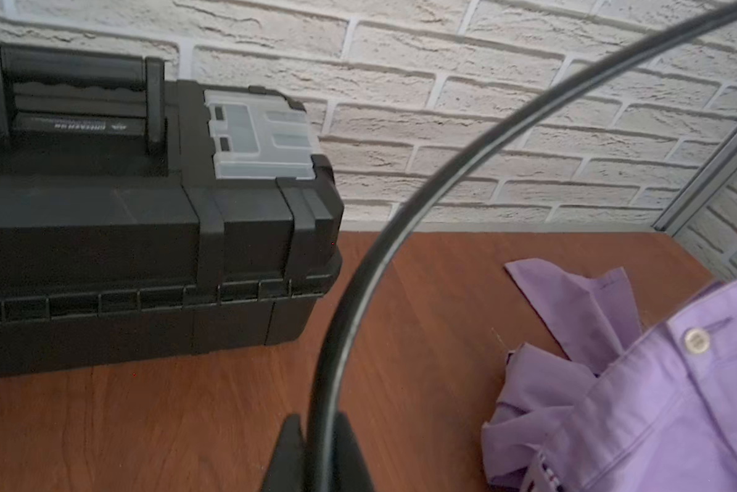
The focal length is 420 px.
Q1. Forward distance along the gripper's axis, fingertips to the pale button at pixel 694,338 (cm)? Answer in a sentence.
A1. The remaining forward travel before the fingers are even with the pale button at pixel 694,338 is 11.0 centimetres.

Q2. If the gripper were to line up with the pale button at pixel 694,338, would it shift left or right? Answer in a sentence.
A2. The lateral correction needed for the pale button at pixel 694,338 is to the right.

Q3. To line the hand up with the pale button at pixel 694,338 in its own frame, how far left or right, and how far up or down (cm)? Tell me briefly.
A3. Shift 21.0 centimetres right and 8.5 centimetres down.

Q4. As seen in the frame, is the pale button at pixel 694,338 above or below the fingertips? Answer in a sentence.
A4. In the frame, the pale button at pixel 694,338 is above the fingertips.

